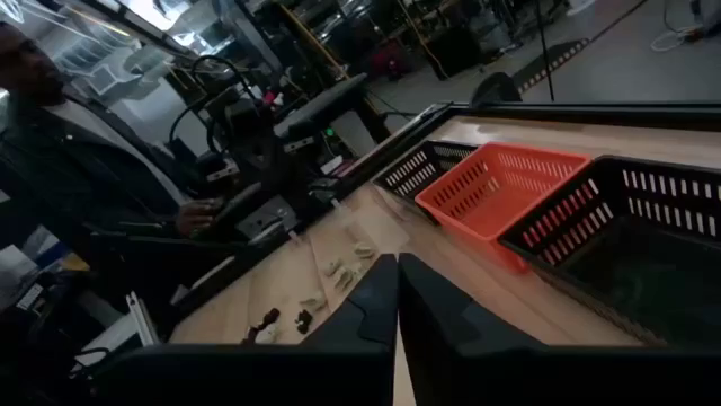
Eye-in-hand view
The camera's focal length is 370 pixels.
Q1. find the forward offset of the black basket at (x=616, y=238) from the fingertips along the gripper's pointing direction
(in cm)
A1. 16 cm

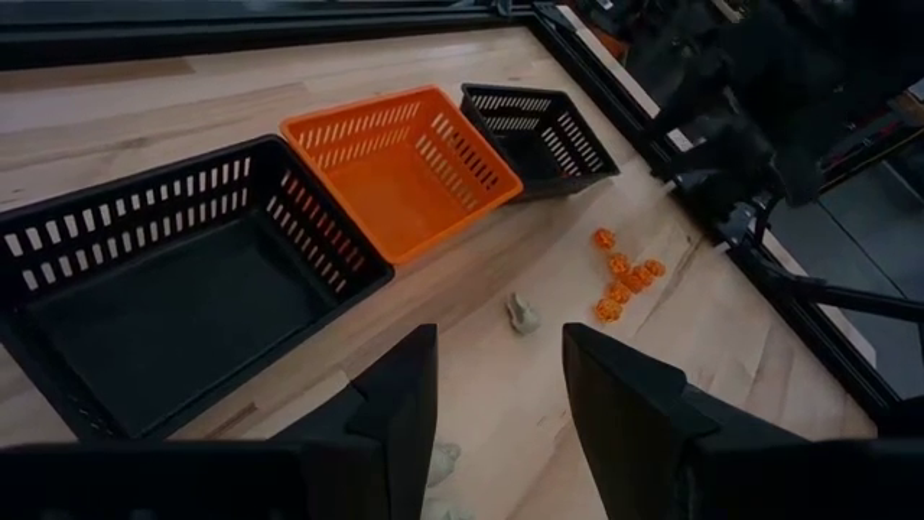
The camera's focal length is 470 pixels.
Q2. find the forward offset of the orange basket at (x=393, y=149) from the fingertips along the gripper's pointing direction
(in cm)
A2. 31 cm

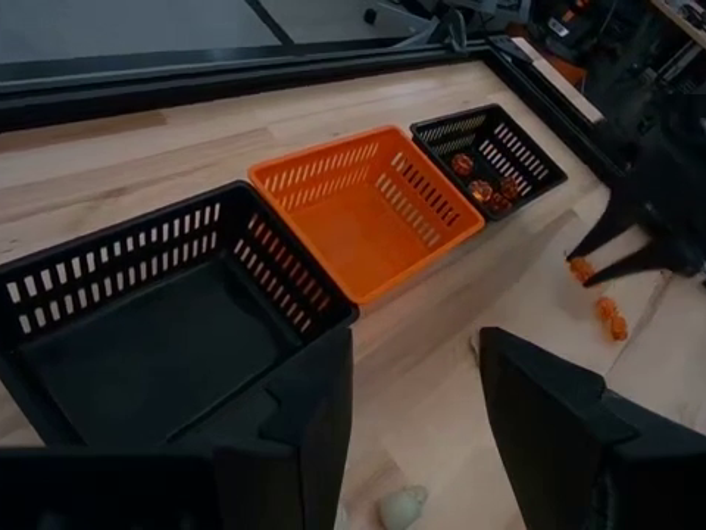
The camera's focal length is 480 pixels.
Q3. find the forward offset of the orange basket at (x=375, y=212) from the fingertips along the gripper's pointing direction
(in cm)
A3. 30 cm

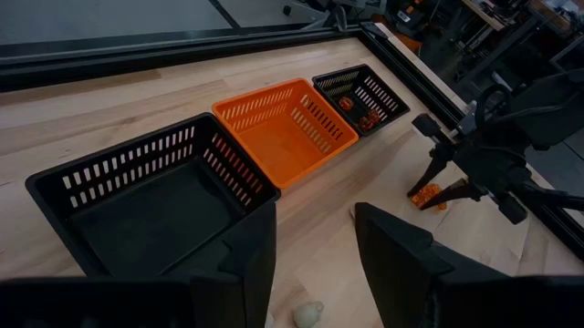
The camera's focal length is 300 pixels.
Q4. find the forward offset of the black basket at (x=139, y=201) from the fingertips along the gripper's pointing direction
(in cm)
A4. 15 cm

